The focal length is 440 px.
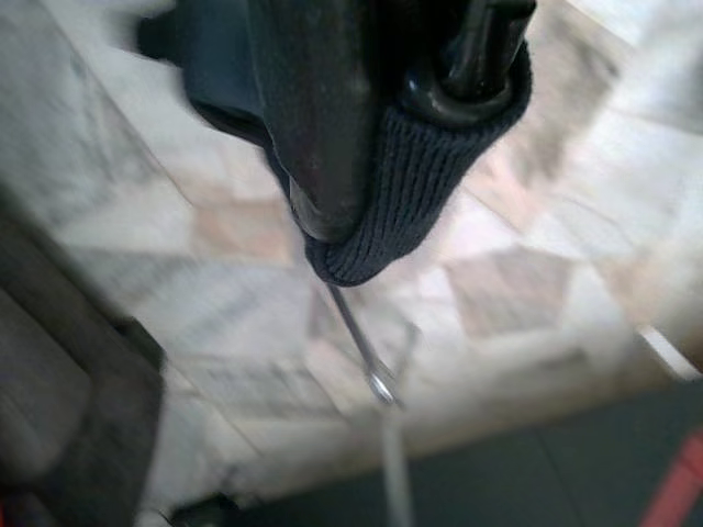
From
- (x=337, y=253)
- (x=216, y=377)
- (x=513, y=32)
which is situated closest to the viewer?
(x=513, y=32)

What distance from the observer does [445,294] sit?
956 millimetres

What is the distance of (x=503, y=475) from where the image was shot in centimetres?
82.9

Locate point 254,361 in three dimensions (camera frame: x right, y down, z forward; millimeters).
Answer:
(-223, 220, 1017)

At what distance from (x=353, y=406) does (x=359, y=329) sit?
502 millimetres

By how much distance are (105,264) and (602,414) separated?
3.328 ft

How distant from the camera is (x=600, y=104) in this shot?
771mm

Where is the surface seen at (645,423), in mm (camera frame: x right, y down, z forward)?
(553, 295, 816)

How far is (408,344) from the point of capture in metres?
1.026

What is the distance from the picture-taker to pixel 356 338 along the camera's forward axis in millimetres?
702

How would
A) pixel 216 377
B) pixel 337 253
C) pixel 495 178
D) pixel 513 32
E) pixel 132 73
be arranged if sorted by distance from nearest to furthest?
pixel 513 32, pixel 337 253, pixel 132 73, pixel 495 178, pixel 216 377

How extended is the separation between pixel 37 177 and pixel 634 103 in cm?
107.0

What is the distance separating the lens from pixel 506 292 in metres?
0.972

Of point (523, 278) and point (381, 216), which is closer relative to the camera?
point (381, 216)

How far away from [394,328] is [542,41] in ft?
2.025

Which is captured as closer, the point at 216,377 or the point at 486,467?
the point at 486,467

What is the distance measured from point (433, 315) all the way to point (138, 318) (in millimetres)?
634

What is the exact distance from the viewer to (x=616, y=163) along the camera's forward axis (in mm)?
834

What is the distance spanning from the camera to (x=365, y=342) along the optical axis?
697mm

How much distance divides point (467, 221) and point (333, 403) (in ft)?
1.893

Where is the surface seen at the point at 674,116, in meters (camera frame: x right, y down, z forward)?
(0.593, -0.273, 0.800)

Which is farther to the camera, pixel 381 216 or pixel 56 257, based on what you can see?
pixel 56 257

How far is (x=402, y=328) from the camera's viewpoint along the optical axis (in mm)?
999
